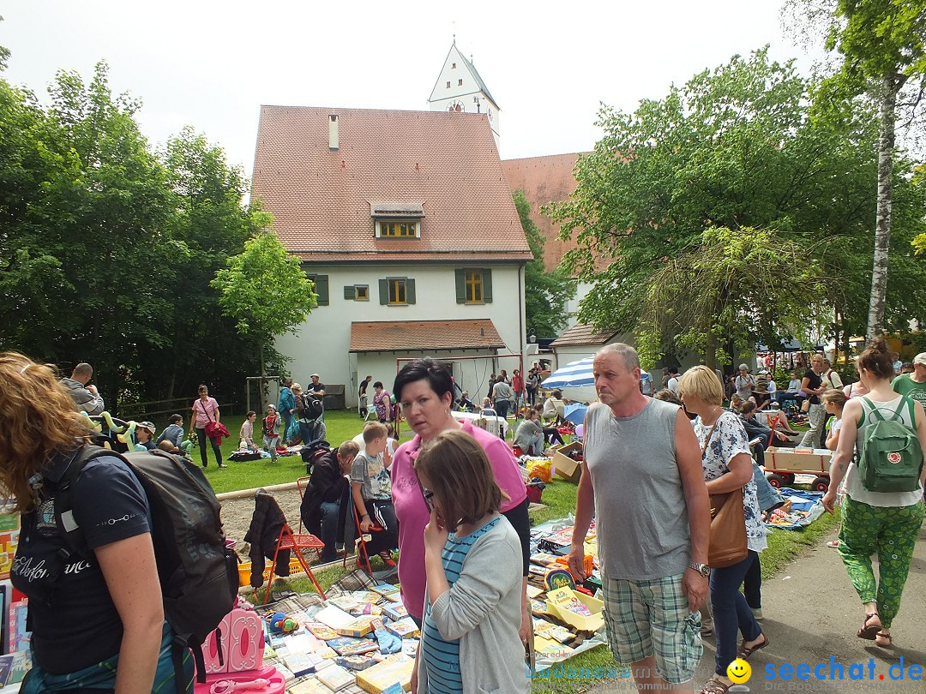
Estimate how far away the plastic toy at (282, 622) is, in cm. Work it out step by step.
Edge pixels: (268, 624), (299, 624)
True size ~ 24.6 cm
Size in pixels = 299 - 268 = 31 px
Focal length ~ 590 px
Distance = focal length * true size / size in pixels = 590 * 24.6 / 31 = 468.2 cm
